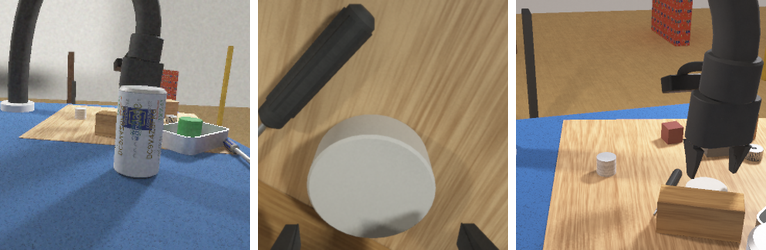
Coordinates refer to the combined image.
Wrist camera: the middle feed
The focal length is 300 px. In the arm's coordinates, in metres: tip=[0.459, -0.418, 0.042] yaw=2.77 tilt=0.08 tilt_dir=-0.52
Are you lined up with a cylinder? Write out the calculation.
Cylinder: pixel (371, 177)
Going straight down, the gripper lands at: (379, 197)
Error right in the picture ≈ -0.003 m
Error up in the picture ≈ 0.011 m
Picture right, in the arm's axes = (cos(yaw), sin(yaw)) = (cos(2.77), sin(2.77)) = (-0.932, 0.363)
Picture up, in the arm's axes = (-sin(yaw), cos(yaw)) = (-0.363, -0.932)
Move = error right × picture right + error up × picture up = -0.003 × (-0.932, 0.363) + 0.011 × (-0.363, -0.932) = (-0.001, -0.011) m
Goal = tip + move = (0.459, -0.418) + (-0.001, -0.011) = (0.458, -0.429) m
Distance to move = √((-0.001)² + (-0.011)²) = 0.011 m
Lined up (within 0.02 m)? 0.011 < 0.02, so yes
